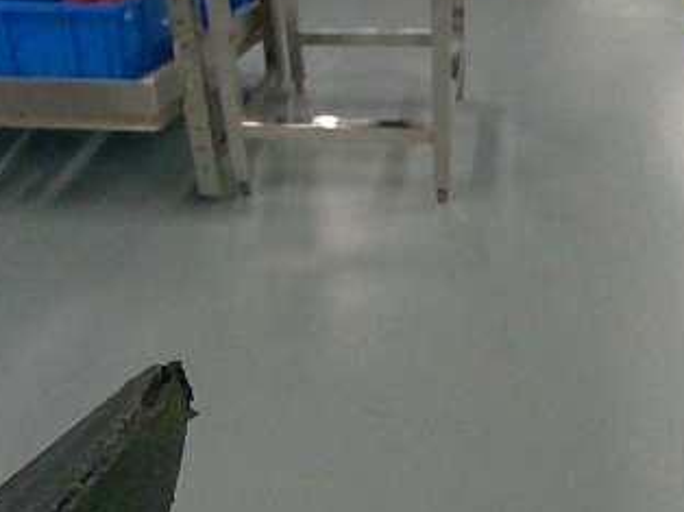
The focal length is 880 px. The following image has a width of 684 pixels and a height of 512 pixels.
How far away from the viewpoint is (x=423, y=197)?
203.2 cm

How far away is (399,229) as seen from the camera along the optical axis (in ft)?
6.303

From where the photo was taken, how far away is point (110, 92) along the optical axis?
1.777 meters

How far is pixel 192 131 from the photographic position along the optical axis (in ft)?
6.408

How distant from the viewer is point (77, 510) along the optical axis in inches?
3.13

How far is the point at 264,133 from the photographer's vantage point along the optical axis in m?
1.973

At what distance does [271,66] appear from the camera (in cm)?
251.5
